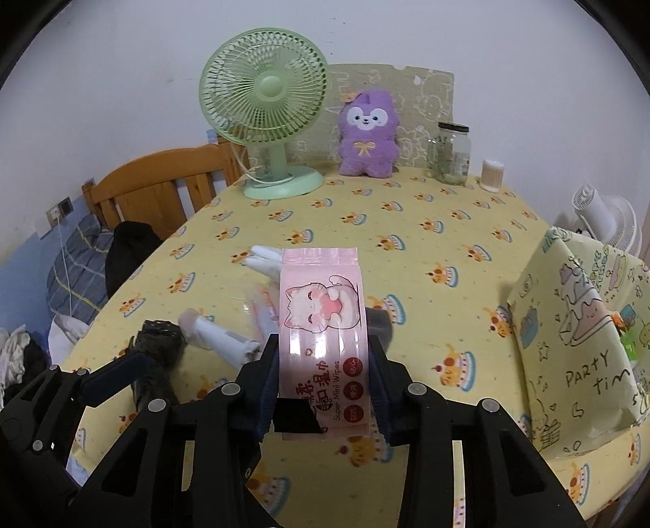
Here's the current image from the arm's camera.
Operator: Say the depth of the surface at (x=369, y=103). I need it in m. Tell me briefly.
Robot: Maybe 0.465 metres.
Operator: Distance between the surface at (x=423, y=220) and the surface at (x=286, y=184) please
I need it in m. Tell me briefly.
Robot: About 0.263 metres apart.
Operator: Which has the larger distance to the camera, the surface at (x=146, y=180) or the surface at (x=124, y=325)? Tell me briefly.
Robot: Farther: the surface at (x=146, y=180)
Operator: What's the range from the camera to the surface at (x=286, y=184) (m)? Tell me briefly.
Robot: The depth is 0.456 metres.
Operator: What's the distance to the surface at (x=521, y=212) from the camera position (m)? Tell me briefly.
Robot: 0.376 metres or so.
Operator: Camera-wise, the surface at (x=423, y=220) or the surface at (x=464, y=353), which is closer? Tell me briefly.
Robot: Should be the surface at (x=464, y=353).
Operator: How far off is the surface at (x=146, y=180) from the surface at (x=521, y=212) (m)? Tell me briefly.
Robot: 1.111 metres
